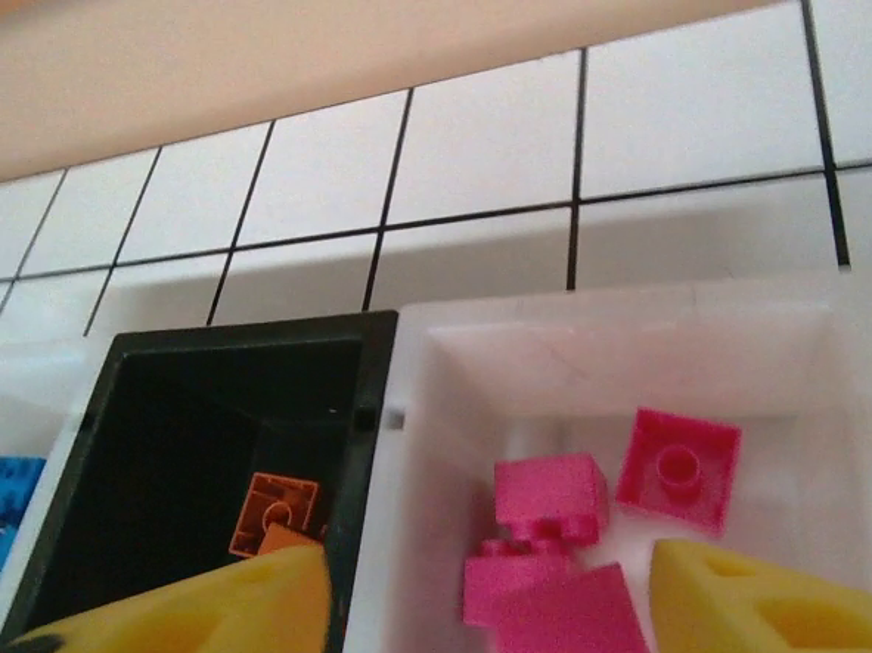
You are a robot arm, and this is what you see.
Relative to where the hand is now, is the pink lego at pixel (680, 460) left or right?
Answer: That's right.
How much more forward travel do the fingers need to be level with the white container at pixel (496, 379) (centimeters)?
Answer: Roughly 9.4 centimeters ahead of the tips.
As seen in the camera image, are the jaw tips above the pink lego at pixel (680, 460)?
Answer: Nope.
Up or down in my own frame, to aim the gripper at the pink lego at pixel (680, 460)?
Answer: In gripper coordinates, pointing straight at the pink lego at pixel (680, 460) requires the gripper to move down.
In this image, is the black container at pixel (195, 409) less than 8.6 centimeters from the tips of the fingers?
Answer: Nope
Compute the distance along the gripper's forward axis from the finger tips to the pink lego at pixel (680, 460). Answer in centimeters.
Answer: Something like 7.9 centimeters.
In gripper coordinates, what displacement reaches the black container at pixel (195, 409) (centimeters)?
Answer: The gripper should go 11.5 centimeters to the left, 5.0 centimeters down and 13.3 centimeters forward.
